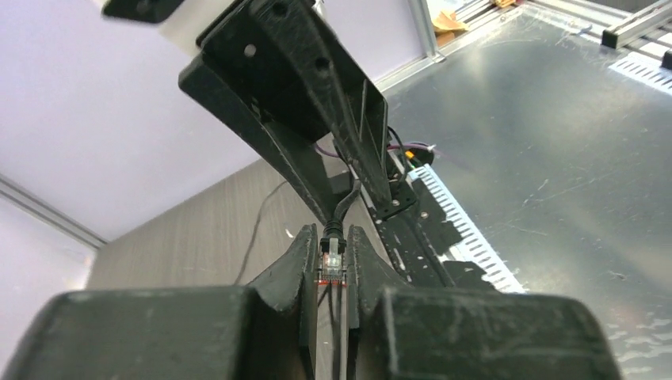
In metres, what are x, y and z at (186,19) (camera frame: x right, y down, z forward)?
(-0.075, -0.088, 0.172)

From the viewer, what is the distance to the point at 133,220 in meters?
0.917

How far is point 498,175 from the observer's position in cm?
52.9

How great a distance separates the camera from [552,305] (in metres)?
0.034

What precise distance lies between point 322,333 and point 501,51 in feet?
2.665

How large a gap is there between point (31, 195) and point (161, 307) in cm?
105.2

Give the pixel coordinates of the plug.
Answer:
(333,265)

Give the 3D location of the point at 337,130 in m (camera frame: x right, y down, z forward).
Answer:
(0.001, -0.033, 0.181)

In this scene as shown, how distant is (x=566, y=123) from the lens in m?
0.536

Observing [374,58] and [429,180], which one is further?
[374,58]

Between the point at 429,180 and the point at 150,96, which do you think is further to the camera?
the point at 150,96

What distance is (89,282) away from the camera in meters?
0.829

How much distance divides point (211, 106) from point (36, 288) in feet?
2.814

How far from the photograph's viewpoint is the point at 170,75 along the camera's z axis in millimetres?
717

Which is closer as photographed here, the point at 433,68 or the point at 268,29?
the point at 268,29

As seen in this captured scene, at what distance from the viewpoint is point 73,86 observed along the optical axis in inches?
27.03

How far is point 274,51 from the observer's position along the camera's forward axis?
18.4cm

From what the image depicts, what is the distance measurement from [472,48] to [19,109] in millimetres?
973
